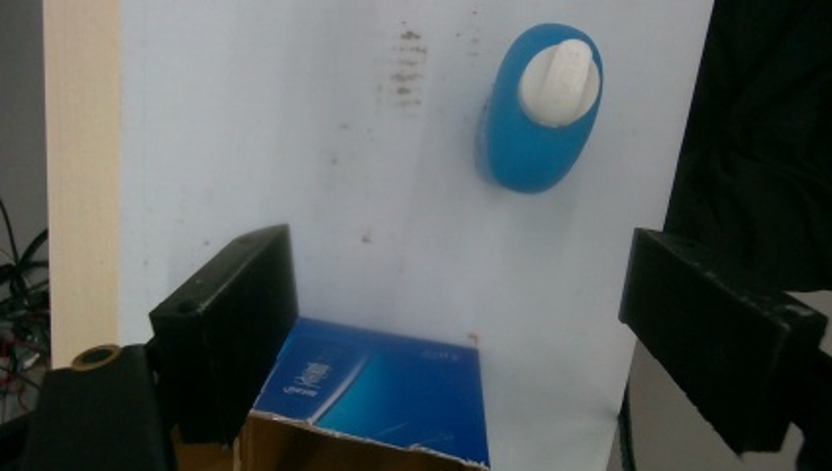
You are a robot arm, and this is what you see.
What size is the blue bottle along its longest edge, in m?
0.080 meters or so.
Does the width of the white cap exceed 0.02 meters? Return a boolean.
true
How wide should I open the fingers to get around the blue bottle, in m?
It's about 0.049 meters across.
